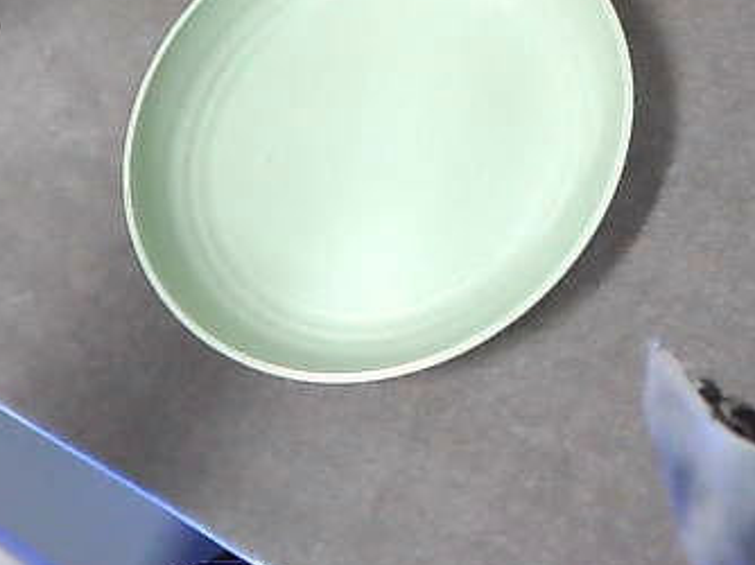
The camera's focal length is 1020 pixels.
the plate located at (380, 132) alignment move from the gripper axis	2.9 cm to the right and 4.7 cm down
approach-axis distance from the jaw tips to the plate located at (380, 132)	26.0 cm
